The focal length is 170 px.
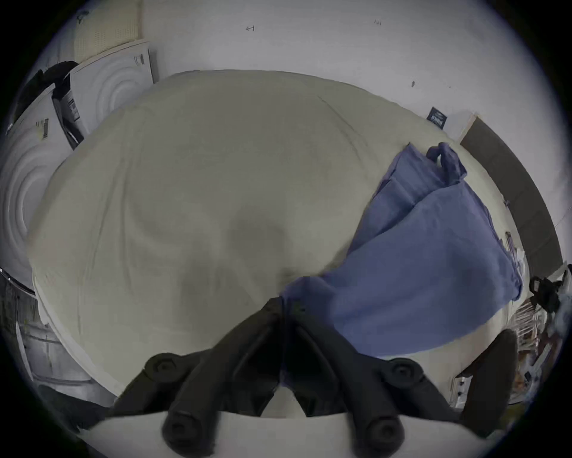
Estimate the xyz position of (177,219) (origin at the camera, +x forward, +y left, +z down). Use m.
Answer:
(0.142, 0.106, -0.010)

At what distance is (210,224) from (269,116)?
22.8 cm

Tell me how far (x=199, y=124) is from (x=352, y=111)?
363 mm

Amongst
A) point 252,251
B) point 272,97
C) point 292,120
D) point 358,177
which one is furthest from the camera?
point 272,97

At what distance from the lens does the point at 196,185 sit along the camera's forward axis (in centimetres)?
16.4

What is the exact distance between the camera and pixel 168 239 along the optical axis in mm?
132

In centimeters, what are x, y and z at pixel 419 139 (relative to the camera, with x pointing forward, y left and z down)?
(36.8, -41.3, -28.2)

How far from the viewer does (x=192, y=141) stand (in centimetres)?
20.2

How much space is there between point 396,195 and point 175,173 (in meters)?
0.284

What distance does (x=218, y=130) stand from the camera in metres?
0.221

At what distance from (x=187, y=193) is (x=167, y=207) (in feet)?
0.086

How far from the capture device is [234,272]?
0.420 feet

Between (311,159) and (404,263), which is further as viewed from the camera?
(311,159)

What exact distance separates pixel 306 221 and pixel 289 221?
0.016m

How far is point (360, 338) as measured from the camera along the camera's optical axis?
12.0cm

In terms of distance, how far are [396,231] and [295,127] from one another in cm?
21.7

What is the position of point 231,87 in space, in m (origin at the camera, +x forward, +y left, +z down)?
(0.352, 0.158, -0.405)

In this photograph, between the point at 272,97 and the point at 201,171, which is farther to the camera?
the point at 272,97

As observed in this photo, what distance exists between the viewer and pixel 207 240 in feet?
0.452

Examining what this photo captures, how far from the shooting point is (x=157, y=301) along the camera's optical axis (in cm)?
10.5

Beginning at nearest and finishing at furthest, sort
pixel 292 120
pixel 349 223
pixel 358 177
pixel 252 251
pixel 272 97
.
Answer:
pixel 252 251 → pixel 349 223 → pixel 358 177 → pixel 292 120 → pixel 272 97

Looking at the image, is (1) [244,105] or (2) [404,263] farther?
(1) [244,105]

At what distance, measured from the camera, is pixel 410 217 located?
0.590ft
